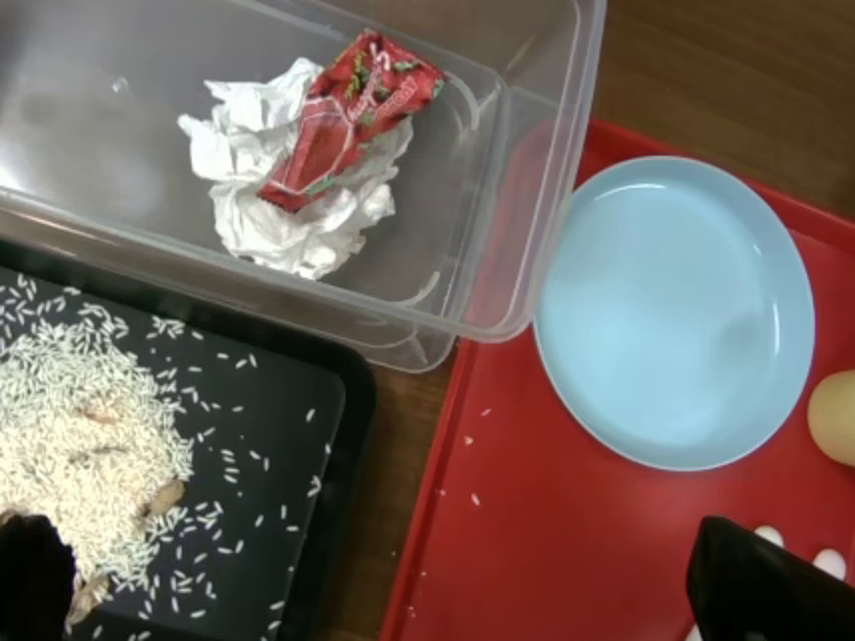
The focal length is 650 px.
<question>Does hugging the right side of the frame give more or less clearance from the plate near 674,320 than hugging the left side?</question>
<answer>less</answer>
<question>Want the plate near 674,320 closer to the image centre? Push it from which side, left or right?</question>
<answer>right</answer>
